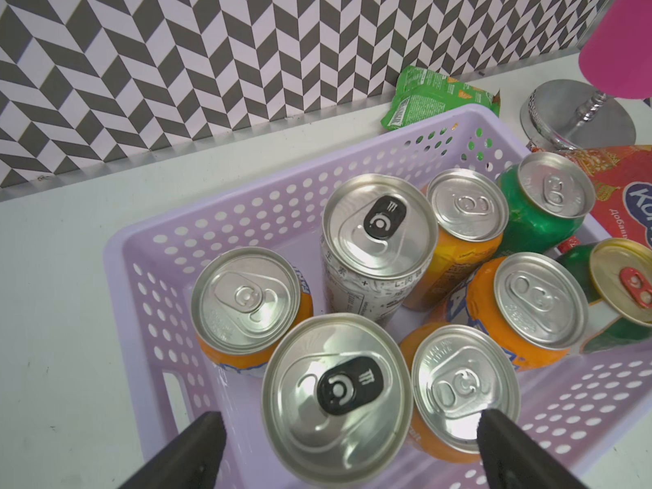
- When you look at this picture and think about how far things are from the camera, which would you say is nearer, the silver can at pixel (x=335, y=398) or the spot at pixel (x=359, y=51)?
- The silver can at pixel (x=335, y=398).
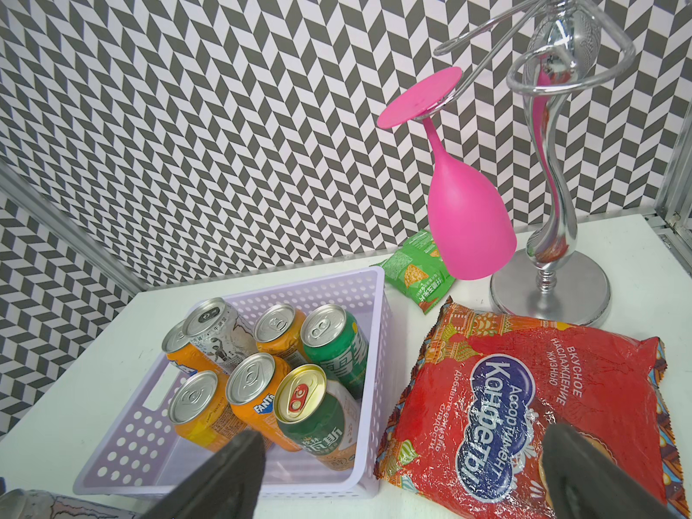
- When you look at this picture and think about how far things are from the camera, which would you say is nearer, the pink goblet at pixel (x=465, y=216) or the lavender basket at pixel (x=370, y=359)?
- The pink goblet.
